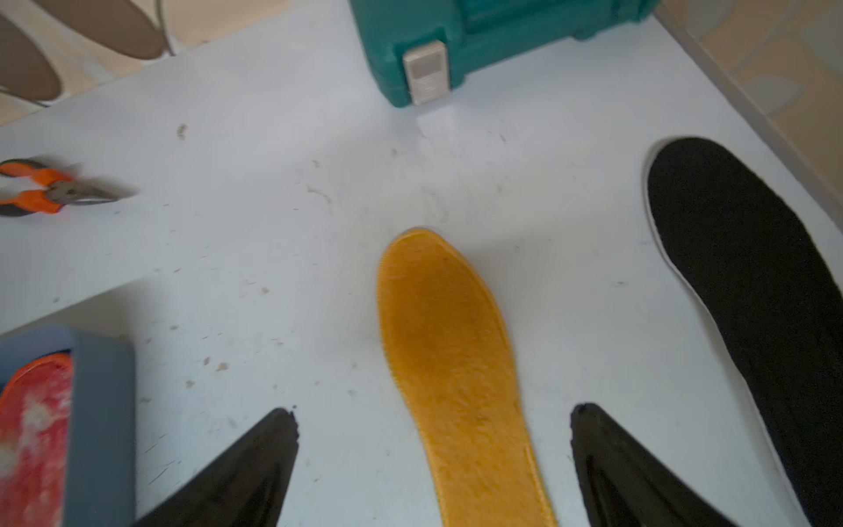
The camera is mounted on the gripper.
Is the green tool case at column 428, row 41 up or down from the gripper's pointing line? up
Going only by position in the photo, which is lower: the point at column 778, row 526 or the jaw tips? the point at column 778, row 526
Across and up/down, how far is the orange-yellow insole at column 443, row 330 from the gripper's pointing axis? 0.9 cm right, then 4.2 cm down
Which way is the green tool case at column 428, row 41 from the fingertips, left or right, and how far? 0.2 cm left
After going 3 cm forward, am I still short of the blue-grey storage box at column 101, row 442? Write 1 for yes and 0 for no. 1
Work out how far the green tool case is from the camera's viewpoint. 22.3 cm
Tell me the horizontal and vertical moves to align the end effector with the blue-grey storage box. 20.3 cm left, then 8.8 cm down
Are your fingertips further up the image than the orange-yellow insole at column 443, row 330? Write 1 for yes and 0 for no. 0
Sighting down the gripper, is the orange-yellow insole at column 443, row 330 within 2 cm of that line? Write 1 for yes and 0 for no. 0
